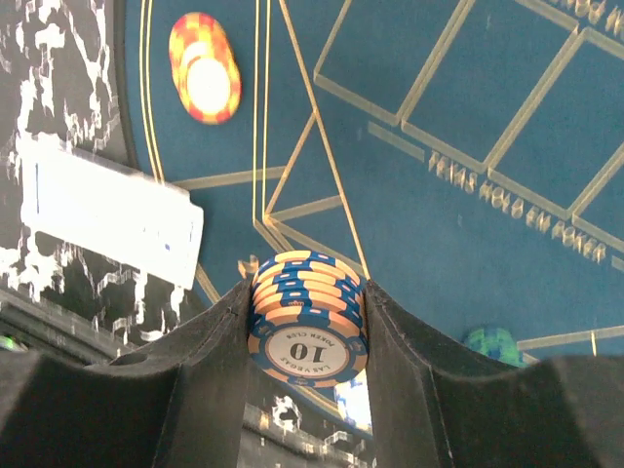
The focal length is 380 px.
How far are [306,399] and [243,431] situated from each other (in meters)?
0.09

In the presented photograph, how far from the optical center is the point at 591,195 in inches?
9.33

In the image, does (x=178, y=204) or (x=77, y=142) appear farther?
(x=77, y=142)

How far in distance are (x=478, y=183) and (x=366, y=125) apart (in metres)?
0.08

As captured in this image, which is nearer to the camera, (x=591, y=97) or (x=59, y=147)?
(x=591, y=97)

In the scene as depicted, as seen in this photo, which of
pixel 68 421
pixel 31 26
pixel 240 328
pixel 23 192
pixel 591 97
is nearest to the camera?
pixel 68 421

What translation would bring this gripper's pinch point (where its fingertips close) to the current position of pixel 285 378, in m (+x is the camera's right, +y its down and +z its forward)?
(-0.008, 0.029, -0.017)

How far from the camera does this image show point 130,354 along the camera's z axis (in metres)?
0.08

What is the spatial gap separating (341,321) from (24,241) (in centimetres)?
34.0

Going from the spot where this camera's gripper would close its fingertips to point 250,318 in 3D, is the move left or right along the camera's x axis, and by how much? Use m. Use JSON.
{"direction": "left", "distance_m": 0.019}

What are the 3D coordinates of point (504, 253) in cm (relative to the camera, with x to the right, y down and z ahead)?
(13.1, 1.0, 25.9)

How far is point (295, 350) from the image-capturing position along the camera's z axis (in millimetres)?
122

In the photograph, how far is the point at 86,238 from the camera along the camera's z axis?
0.961 feet

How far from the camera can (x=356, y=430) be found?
341 mm

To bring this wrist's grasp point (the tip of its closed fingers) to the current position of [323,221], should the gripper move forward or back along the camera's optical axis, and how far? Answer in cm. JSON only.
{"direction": "forward", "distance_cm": 12.4}

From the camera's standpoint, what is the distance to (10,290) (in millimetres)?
356

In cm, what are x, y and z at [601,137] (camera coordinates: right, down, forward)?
(17.2, -5.9, 22.5)

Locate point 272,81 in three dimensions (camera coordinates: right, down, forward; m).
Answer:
(-0.026, -0.100, 0.245)

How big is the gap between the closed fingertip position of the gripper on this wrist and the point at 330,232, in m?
0.13

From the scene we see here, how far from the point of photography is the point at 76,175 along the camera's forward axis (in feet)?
0.90

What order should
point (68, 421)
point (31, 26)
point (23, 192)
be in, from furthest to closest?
point (23, 192) → point (31, 26) → point (68, 421)

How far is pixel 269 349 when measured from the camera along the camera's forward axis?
0.12 meters

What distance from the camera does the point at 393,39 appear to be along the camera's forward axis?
0.737ft

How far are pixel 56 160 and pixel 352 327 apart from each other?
0.867ft

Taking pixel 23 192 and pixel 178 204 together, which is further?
pixel 23 192

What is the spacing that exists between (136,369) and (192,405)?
0.01m

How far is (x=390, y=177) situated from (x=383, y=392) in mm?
176
